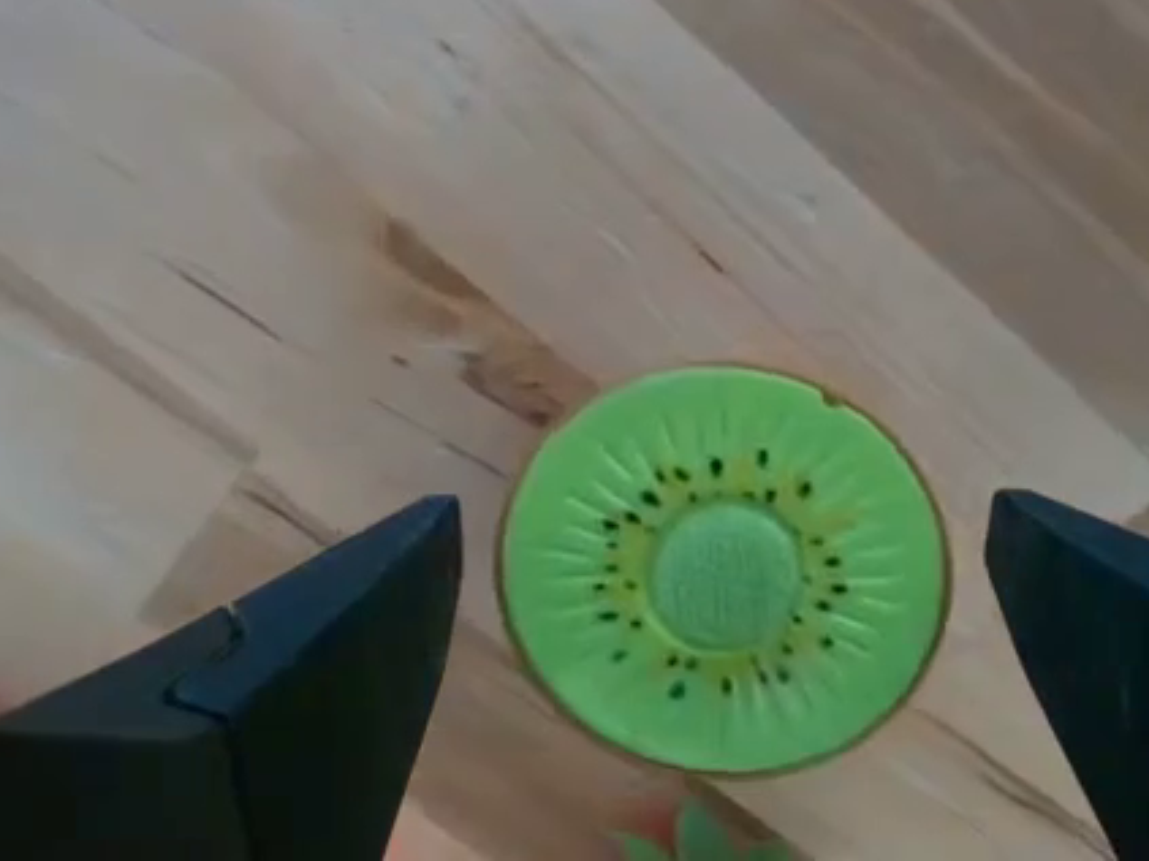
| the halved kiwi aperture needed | 5 centimetres. |
